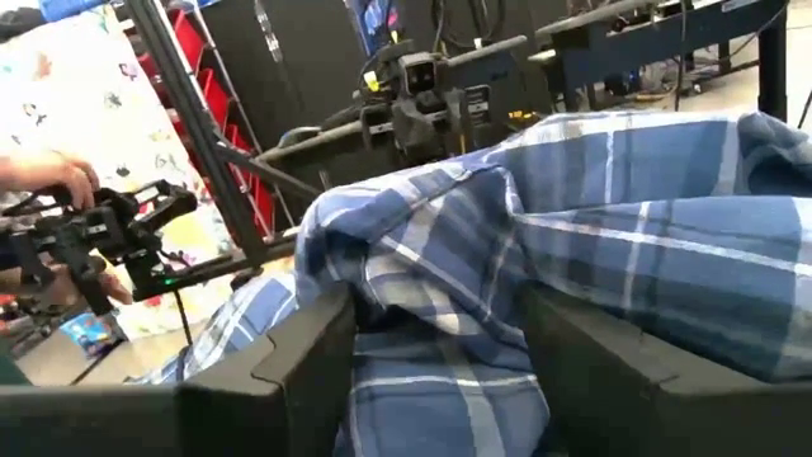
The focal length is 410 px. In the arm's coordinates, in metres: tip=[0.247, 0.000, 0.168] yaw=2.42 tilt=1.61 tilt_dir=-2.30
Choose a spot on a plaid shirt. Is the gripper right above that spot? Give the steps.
Plaid shirt: at (437, 343)
Where the gripper would land: (441, 297)
Error right in the image ~ -0.004 m
Error up in the image ~ -0.009 m
Image right, in the arm's axes = (cos(yaw), sin(yaw)) = (cos(2.42), sin(2.42)) = (-0.751, 0.661)
Image up, in the arm's axes = (-sin(yaw), cos(yaw)) = (-0.661, -0.751)
Move = error right * image right + error up * image up = -0.004 * (-0.751, 0.661) + (-0.009) * (-0.661, -0.751) = (0.009, 0.004) m
New position = tip + move = (0.247, 0.000) + (0.009, 0.004) = (0.256, 0.004) m
Length of the move = sqrt(0.009**2 + 0.004**2) = 0.010 m
Lined up (within 0.02 m)? 0.010 < 0.02, so yes
